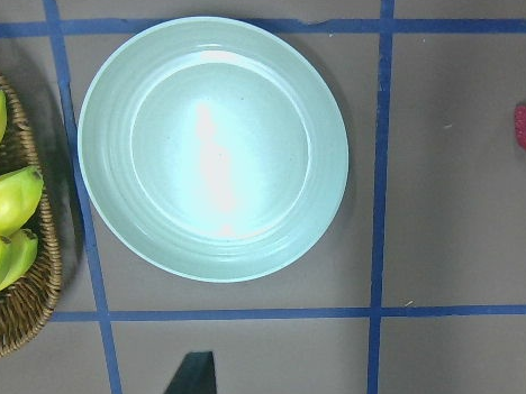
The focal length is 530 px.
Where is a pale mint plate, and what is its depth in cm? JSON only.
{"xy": [215, 145], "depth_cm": 40.2}
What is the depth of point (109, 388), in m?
0.49
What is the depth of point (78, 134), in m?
0.38
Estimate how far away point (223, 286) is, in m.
0.45
